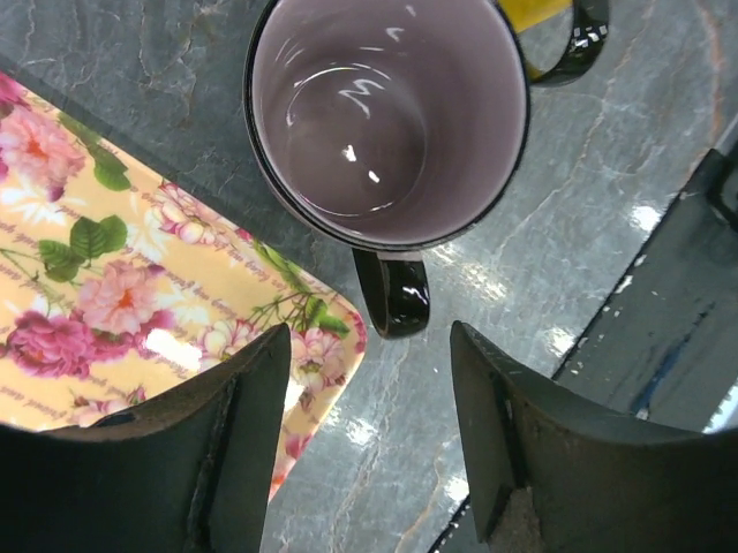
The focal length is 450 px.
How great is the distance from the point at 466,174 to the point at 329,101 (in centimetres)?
8.4

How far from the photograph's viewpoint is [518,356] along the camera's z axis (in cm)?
25.3

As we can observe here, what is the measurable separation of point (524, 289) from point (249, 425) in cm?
18.7

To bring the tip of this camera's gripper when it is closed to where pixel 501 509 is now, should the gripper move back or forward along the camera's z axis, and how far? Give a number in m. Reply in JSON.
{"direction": "back", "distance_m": 0.058}

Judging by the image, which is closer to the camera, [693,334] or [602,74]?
[602,74]

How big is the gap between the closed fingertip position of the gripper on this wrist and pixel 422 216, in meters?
0.052

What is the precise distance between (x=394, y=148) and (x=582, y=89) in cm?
11.2

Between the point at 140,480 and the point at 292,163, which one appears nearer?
the point at 140,480

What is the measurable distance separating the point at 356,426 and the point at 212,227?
12.3 centimetres

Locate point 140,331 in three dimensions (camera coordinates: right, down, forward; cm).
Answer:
(-10.5, 2.3, 20.0)

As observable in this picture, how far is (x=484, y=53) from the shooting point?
14.7 centimetres

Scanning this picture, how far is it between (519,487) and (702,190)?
0.269 meters

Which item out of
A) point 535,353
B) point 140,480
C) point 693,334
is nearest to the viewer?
point 140,480

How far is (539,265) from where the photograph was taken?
249 mm

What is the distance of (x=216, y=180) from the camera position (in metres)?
0.204

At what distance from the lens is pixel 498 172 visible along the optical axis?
5.78 inches

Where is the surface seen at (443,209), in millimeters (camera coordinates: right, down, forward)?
(25, -25, 164)

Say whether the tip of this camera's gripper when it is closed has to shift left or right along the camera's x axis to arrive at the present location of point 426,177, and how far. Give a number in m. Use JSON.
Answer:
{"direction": "right", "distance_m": 0.025}

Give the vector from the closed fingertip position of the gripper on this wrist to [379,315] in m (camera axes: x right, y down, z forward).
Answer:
(0.003, -0.005, 0.014)

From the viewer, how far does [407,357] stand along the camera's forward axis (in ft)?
0.779

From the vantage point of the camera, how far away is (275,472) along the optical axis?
0.697 ft

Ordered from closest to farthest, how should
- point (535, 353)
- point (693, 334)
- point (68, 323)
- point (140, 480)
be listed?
point (140, 480) < point (68, 323) < point (535, 353) < point (693, 334)

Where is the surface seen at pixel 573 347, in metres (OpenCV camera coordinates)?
(0.115, 0.040, 0.262)

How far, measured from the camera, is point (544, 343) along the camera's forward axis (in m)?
0.257

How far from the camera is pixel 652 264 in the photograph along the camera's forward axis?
26.6 centimetres

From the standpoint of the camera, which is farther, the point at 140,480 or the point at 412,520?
the point at 412,520

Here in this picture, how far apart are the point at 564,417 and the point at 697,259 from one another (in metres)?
0.259
